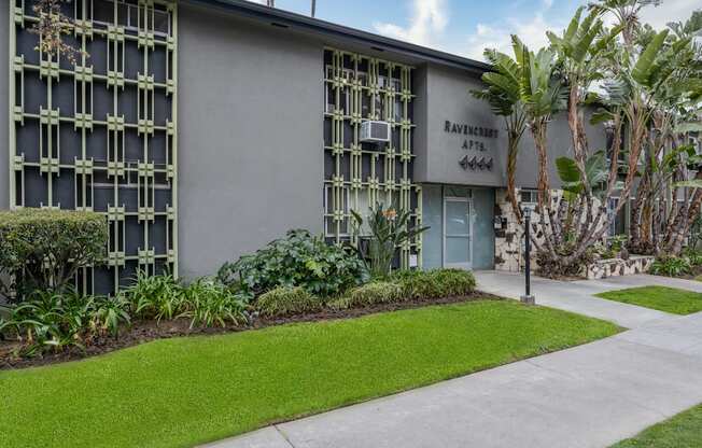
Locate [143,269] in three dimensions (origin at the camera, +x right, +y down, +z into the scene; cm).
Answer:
(-359, 79, 780)

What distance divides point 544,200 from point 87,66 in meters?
10.0

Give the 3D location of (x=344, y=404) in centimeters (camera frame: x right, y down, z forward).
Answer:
(-7, 169, 422)

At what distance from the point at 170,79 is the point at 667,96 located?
11.3 meters

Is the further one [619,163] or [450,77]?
[619,163]

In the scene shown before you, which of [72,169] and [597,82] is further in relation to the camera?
[597,82]

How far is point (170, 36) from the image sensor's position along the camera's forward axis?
7941 mm

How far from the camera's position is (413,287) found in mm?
8297

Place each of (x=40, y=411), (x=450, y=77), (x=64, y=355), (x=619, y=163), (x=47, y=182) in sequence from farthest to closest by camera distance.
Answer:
(x=619, y=163), (x=450, y=77), (x=47, y=182), (x=64, y=355), (x=40, y=411)

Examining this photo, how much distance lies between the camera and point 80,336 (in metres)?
5.38

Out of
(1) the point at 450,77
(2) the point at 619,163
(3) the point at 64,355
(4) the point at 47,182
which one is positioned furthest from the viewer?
(2) the point at 619,163

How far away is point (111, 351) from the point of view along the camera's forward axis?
5.27 m

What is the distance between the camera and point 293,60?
9.16m

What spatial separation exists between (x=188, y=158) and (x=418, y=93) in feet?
18.7

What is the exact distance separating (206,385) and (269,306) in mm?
2489

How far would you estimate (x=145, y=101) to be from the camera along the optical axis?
7715 millimetres

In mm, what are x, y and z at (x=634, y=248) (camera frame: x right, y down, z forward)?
(8945, 764, 14219)

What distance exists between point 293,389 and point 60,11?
7.06 meters

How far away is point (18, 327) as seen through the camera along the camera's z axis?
18.3 ft

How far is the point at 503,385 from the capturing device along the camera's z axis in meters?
4.73

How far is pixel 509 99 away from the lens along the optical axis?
35.8ft

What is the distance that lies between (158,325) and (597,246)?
1214 centimetres
